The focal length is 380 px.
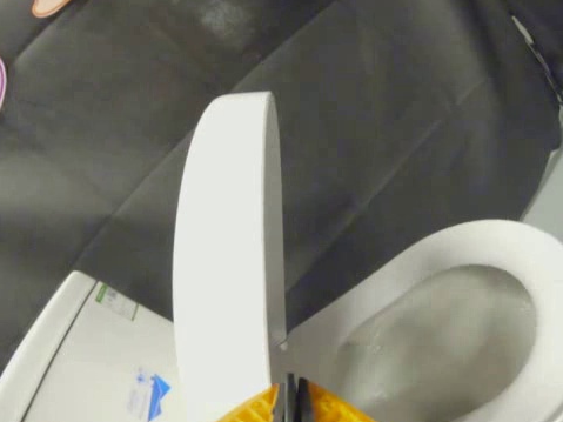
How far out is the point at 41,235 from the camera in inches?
23.77

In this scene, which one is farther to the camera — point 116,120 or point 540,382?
point 116,120

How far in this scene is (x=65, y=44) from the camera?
53.8cm

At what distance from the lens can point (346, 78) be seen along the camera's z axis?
68.1 centimetres

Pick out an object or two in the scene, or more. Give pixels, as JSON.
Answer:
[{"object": "white toilet lid", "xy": [225, 247]}, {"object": "open bowl", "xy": [446, 353]}]

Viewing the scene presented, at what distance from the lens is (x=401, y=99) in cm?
71.2

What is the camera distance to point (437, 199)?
769 mm

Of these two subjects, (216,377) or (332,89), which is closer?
(216,377)

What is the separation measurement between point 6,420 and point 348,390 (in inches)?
14.98

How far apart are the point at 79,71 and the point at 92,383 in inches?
22.02

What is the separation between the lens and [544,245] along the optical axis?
0.29 meters

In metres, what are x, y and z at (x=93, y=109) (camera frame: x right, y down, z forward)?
(-0.322, -0.205, 0.589)

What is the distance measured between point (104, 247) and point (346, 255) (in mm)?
459

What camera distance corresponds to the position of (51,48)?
0.53 meters

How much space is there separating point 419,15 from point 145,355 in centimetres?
86.5

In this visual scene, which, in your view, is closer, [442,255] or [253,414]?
[253,414]

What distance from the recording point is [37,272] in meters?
0.61

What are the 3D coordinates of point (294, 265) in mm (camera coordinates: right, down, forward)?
(24, 117, 723)
